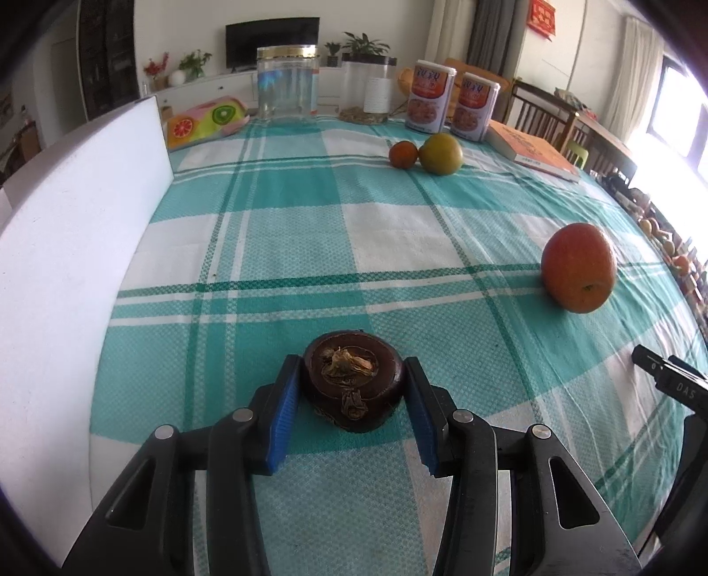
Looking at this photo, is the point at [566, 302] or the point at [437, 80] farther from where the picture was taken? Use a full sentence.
Comparing the point at [437, 80] and the point at [566, 302], the more distant object is the point at [437, 80].
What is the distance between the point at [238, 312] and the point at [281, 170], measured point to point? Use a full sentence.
The estimated distance from the point at [281, 170] to the point at [238, 312] is 16.6 cm.
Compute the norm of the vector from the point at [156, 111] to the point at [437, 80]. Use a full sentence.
The distance of the point at [156, 111] from the point at [437, 80] is about 36.3 cm.
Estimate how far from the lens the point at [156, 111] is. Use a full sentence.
Seen from the camera, the point at [156, 111] lies at a depth of 16.2 cm.
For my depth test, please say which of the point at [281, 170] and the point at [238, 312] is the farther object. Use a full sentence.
As for the point at [281, 170] and the point at [238, 312], the farther away is the point at [281, 170].
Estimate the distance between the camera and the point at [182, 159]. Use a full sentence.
By my estimate, the point at [182, 159] is 26.1 cm from the camera.
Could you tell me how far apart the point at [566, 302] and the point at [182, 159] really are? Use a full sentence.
distance from the point at [566, 302] to the point at [182, 159] is roughly 41.6 cm
